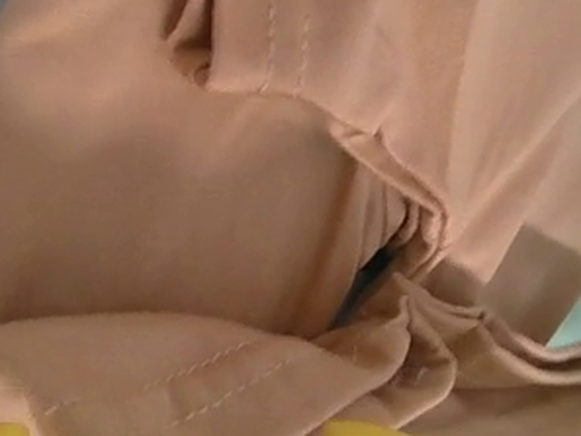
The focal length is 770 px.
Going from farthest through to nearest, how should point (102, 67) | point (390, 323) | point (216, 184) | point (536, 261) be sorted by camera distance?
point (536, 261), point (390, 323), point (216, 184), point (102, 67)

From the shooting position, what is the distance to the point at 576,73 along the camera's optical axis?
0.603 ft

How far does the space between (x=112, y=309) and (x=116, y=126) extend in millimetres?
34

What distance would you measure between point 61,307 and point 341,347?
0.060 m

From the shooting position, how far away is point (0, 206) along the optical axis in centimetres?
11.2

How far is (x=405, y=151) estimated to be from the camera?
0.155 meters

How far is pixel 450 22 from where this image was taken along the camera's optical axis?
15.0 cm

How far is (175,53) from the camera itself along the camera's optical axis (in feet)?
0.390

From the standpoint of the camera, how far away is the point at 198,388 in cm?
12.4

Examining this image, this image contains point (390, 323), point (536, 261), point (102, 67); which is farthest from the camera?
point (536, 261)

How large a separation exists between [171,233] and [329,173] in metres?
0.037

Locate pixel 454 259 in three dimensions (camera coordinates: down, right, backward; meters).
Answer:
(0.009, 0.038, -0.189)

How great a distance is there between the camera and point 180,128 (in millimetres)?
129

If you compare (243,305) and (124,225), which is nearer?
(124,225)

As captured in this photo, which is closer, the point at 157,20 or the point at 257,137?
the point at 157,20

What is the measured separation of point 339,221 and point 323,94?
0.037m

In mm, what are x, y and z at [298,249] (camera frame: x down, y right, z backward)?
(6, 1, -159)

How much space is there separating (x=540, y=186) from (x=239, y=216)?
0.102m

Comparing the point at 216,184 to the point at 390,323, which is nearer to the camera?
the point at 216,184

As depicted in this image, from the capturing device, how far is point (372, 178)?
0.532 ft

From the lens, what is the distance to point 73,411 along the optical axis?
11.0 cm

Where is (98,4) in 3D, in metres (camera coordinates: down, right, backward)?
(-0.031, -0.028, -0.107)

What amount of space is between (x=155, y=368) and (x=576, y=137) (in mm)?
151
